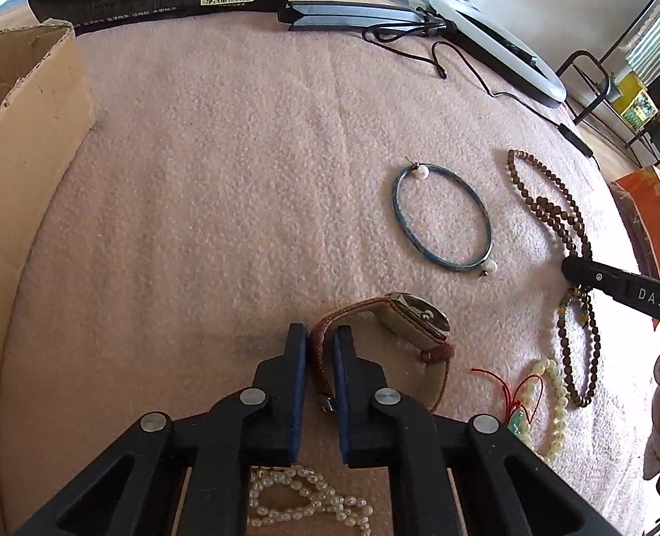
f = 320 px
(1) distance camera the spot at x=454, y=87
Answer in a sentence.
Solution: The depth of the spot at x=454, y=87 is 24.7 cm.
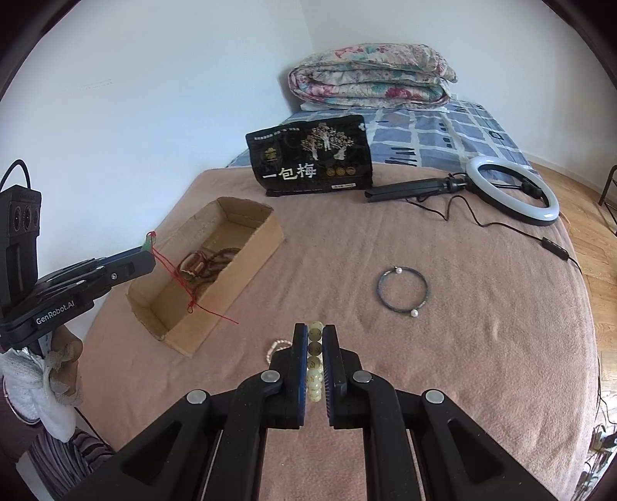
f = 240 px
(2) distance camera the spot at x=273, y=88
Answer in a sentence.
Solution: The depth of the spot at x=273, y=88 is 84.2 cm.
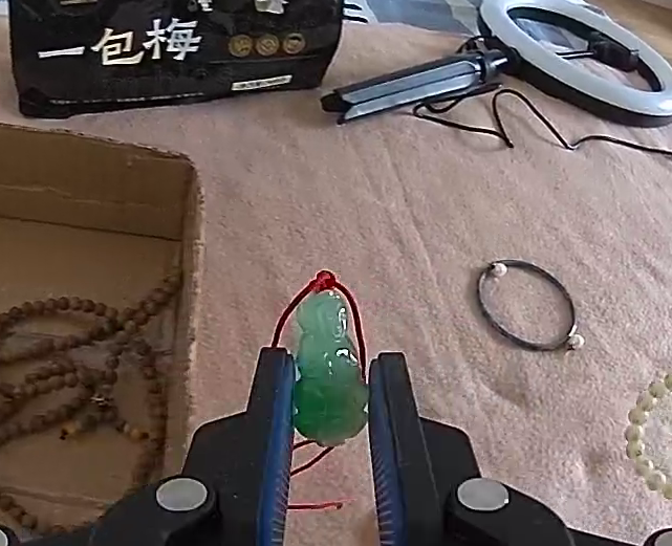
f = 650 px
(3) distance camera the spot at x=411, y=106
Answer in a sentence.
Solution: The depth of the spot at x=411, y=106 is 51.0 cm.
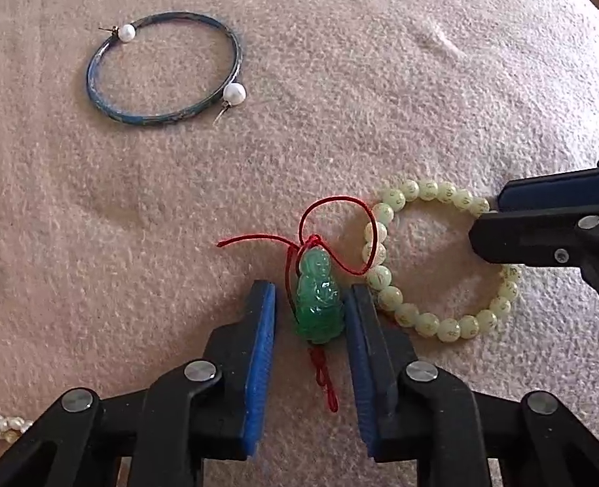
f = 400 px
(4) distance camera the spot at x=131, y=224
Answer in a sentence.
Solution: The depth of the spot at x=131, y=224 is 12.7 cm.
